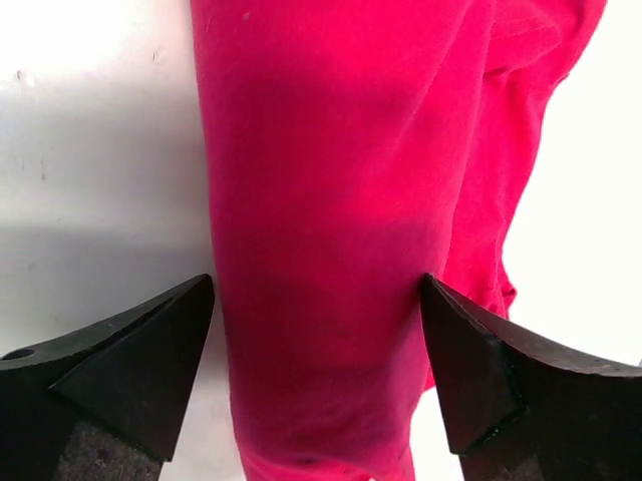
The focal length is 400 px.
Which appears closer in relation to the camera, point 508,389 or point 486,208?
point 508,389

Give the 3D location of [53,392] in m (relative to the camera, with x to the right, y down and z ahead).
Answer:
(-0.046, 0.026, 0.065)

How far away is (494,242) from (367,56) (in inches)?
6.05

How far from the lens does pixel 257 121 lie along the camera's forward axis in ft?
0.341

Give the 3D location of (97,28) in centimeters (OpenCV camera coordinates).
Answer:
(-6.4, -5.8, 10.8)

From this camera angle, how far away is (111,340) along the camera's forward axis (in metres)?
0.087

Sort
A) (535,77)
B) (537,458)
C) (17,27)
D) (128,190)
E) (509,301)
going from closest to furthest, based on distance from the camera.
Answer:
(537,458)
(17,27)
(128,190)
(535,77)
(509,301)

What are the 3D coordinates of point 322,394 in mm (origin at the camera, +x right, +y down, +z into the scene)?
(-2, 53, 134)

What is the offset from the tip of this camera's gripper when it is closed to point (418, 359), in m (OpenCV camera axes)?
(0.040, 0.029, 0.005)

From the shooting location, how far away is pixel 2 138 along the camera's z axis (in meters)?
0.105

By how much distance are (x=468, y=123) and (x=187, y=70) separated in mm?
94

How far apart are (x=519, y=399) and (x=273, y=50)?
0.094m

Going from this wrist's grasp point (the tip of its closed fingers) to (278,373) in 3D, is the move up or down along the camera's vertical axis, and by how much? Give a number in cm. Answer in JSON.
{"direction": "down", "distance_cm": 2.6}

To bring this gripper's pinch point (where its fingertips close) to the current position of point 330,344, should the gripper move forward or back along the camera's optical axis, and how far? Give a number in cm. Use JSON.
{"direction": "back", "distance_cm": 2.1}

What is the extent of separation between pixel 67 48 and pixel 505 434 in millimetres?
142

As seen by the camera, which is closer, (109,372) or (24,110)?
(109,372)

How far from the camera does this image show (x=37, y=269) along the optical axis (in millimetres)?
119

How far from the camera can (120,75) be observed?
0.115 metres

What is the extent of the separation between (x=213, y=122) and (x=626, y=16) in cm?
27.2

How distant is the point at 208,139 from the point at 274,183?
2.4 cm

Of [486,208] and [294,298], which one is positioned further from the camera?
[486,208]

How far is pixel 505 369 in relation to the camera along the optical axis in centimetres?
7.7

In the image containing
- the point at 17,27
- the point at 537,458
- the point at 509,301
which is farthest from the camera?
the point at 509,301

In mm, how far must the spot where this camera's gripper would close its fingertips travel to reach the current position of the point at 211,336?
49

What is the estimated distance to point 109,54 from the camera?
0.112 metres

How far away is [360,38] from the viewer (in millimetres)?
101

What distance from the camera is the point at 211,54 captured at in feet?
0.335
